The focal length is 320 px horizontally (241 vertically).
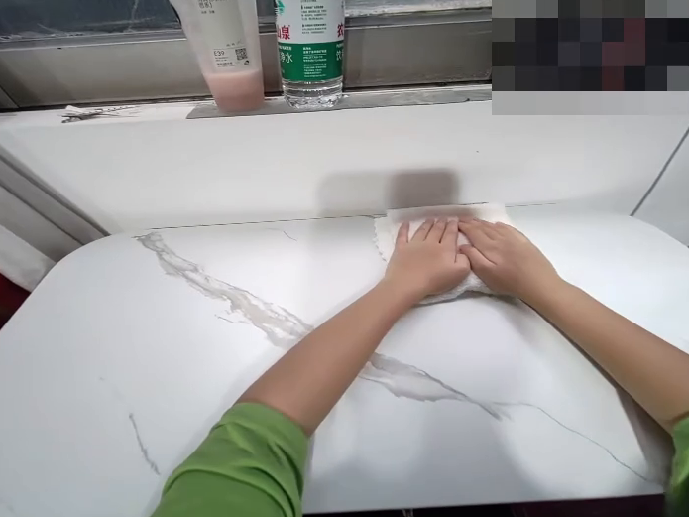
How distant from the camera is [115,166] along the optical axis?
36.8 centimetres

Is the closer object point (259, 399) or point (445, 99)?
point (259, 399)

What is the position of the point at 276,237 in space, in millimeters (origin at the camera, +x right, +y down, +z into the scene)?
(-97, -40, 440)

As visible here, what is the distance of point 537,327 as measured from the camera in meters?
0.35

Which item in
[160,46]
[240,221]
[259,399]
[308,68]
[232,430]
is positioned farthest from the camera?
[240,221]

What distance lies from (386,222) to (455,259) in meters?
0.12

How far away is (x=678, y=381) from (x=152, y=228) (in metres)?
0.61

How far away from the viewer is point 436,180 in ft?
1.47

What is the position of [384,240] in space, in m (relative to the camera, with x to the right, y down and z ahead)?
(0.051, -0.031, 0.420)

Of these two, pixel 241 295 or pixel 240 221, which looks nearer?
pixel 241 295

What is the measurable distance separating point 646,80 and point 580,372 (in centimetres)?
35.5

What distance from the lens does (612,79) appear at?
0.33 metres

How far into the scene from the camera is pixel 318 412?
22.5 centimetres

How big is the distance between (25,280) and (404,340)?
473 millimetres

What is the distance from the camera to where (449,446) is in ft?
0.84

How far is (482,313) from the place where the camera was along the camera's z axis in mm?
358

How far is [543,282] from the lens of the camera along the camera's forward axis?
1.083 ft

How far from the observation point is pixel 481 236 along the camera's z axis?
0.39 m

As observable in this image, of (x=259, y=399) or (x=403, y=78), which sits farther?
(x=403, y=78)

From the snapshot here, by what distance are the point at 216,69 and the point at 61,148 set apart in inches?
9.08

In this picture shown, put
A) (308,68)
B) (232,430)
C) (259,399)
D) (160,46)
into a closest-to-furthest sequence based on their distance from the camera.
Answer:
(232,430)
(259,399)
(308,68)
(160,46)

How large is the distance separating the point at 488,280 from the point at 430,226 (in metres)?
0.11

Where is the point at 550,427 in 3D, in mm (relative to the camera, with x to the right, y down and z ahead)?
(161, 177, 273)
